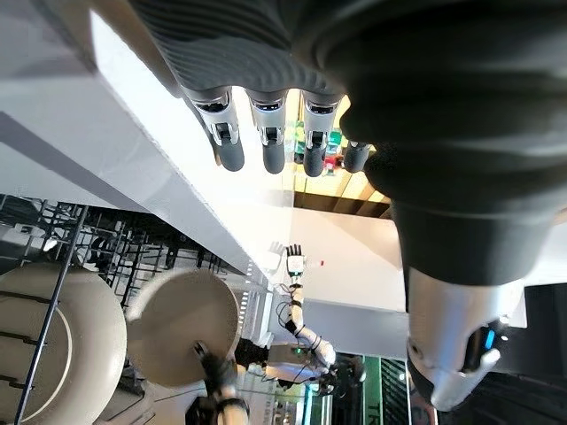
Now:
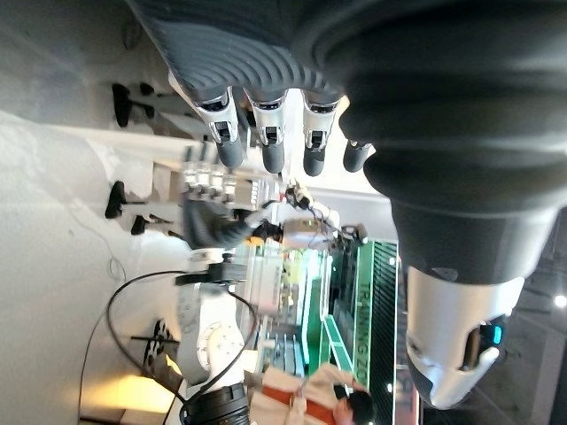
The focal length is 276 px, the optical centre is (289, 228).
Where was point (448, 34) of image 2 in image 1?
on the gripper
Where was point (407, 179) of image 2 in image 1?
on the gripper
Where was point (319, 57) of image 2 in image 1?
on the gripper
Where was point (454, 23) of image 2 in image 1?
on the gripper
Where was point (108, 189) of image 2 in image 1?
hidden
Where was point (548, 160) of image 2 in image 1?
on the gripper
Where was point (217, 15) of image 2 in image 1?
on the gripper
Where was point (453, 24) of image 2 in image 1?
on the gripper
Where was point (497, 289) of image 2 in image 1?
on the gripper
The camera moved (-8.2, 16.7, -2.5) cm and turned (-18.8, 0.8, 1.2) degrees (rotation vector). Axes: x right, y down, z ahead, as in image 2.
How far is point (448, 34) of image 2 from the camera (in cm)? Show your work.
Same point in image 1: it moves with the camera, so can't triangulate
Depth by eye ≈ 5.3 cm
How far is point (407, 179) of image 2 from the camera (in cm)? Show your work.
Same point in image 1: it moves with the camera, so can't triangulate
Depth by eye ≈ 8.0 cm
